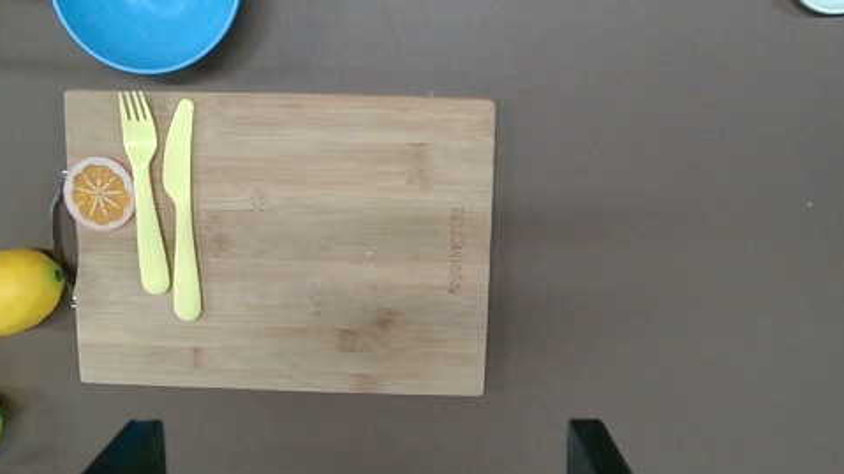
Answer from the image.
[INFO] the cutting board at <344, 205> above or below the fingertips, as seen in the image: above
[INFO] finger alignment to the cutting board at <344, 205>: 0.041 meters to the left, 0.009 meters up
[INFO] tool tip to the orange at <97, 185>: 0.431 meters
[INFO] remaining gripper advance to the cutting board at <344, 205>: 0.363 meters
